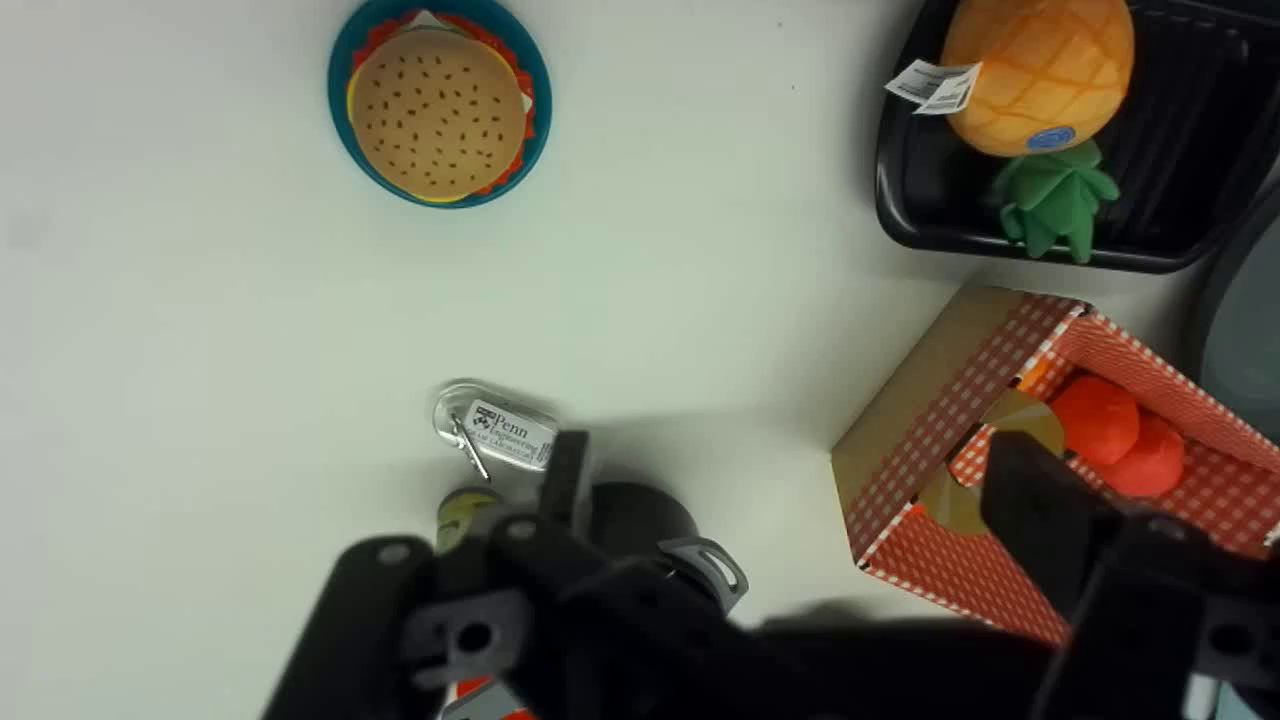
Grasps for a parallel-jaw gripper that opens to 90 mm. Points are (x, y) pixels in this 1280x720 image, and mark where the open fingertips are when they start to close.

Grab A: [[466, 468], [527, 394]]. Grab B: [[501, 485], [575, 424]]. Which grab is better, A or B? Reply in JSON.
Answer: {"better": "A", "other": "slips"}

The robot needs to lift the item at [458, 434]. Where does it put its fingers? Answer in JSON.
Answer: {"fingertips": [[452, 478], [525, 380]]}

